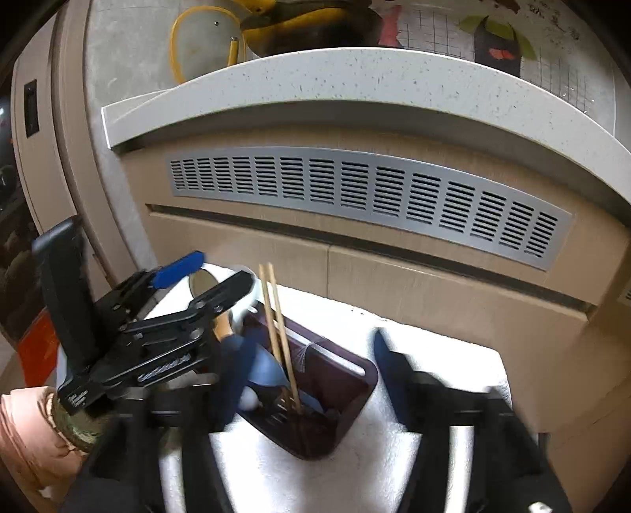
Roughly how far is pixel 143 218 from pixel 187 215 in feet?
0.619

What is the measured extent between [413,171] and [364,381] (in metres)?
0.195

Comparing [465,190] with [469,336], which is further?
[469,336]

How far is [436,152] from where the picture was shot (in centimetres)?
19.1

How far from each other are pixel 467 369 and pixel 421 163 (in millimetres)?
265

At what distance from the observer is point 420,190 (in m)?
0.219

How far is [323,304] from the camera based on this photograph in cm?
36.8

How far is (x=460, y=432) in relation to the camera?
7.70 inches

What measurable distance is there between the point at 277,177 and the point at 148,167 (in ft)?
1.007

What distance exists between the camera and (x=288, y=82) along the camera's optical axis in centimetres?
17.9

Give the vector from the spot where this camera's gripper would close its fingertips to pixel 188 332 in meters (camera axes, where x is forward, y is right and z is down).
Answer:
(0.000, -0.077, 0.003)

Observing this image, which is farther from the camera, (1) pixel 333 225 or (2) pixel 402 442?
(1) pixel 333 225

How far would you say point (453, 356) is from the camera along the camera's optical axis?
0.278 m

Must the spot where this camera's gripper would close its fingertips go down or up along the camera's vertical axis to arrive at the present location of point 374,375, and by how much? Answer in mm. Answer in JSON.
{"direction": "down", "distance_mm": 48}

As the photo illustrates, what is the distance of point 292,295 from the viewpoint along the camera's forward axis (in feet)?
1.257

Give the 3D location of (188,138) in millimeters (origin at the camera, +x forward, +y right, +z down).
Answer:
(292, -189, -194)

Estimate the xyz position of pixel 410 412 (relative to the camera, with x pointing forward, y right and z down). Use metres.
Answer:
(0.083, 0.040, 0.061)

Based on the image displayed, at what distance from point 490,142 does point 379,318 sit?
0.271 metres

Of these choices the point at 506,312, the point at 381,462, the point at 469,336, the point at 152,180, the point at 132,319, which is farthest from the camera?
the point at 152,180

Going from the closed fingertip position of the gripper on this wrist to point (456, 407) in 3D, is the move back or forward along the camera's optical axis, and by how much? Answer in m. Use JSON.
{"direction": "back", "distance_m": 0.055}

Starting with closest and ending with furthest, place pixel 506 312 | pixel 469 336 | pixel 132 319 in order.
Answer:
1. pixel 132 319
2. pixel 506 312
3. pixel 469 336

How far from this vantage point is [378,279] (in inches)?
12.33

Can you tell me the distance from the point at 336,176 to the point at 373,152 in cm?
4.9

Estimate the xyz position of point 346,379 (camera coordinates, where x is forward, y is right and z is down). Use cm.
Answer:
(17.7, 2.6, 8.9)

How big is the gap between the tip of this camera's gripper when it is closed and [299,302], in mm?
246

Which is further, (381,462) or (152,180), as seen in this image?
(152,180)

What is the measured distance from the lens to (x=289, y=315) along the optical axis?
354 mm
